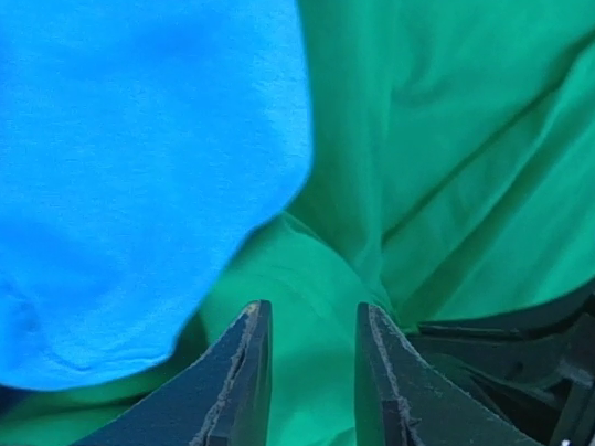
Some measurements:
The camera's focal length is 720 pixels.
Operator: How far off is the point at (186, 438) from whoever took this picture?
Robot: Around 8.0 cm.
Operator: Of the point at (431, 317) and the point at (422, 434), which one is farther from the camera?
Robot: The point at (431, 317).
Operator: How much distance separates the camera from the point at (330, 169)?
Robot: Around 32.0 cm.
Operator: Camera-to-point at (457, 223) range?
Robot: Around 34.2 cm.
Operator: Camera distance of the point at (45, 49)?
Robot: Around 24.7 cm.
